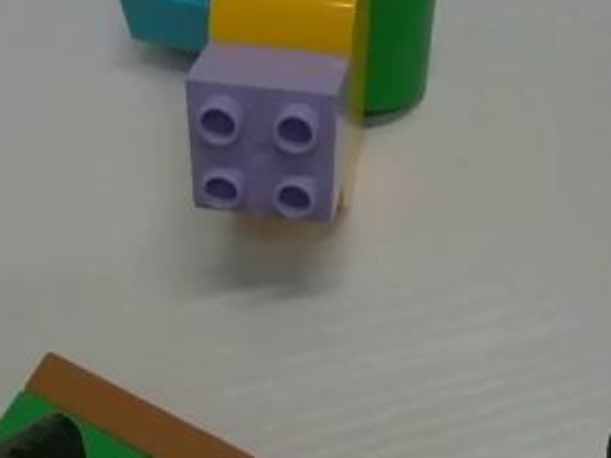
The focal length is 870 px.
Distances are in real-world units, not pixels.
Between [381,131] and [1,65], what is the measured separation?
4.52 inches

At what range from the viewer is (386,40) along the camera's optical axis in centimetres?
22.6

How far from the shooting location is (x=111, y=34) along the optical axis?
0.887 ft

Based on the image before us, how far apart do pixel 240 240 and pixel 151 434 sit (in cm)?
6.9

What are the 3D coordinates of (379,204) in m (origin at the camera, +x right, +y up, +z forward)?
(0.020, 0.006, 0.234)

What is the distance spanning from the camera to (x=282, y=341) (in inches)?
8.44

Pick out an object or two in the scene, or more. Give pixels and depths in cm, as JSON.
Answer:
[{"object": "orange plate", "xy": [173, 443], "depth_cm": 17.4}]

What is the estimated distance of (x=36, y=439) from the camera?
0.13m

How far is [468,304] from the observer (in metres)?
0.22

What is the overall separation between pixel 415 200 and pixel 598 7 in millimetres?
90

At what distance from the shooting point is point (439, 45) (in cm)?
26.2

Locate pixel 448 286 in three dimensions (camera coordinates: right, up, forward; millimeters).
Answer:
(36, -15, 220)

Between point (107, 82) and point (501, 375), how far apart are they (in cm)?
14.1

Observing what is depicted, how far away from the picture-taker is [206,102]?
0.587ft

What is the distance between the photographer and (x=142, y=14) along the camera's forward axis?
0.25 metres

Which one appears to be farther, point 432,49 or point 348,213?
point 432,49

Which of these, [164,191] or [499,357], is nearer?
[499,357]

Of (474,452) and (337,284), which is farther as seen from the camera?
(337,284)
